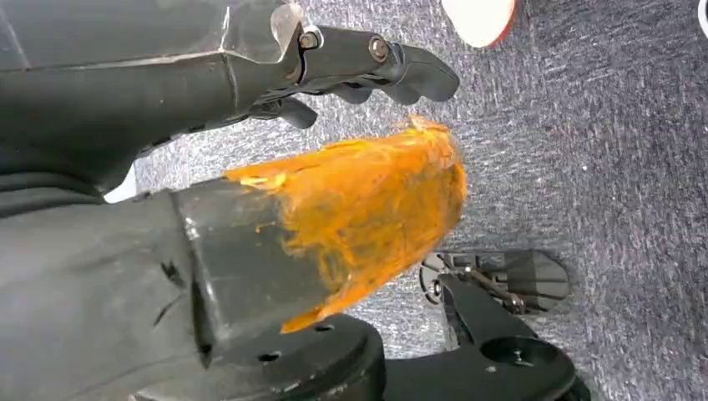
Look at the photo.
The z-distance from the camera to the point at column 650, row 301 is 47 cm.
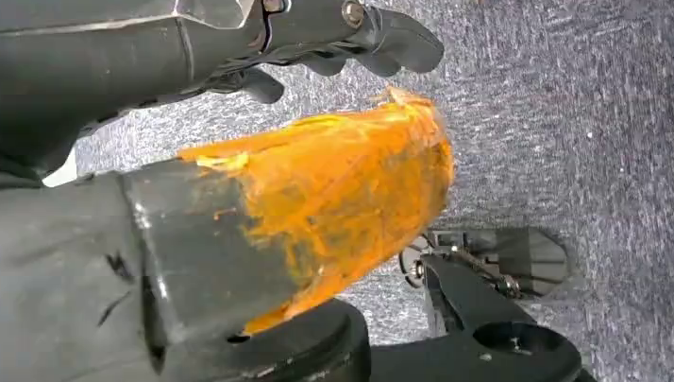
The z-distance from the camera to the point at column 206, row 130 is 89 cm.
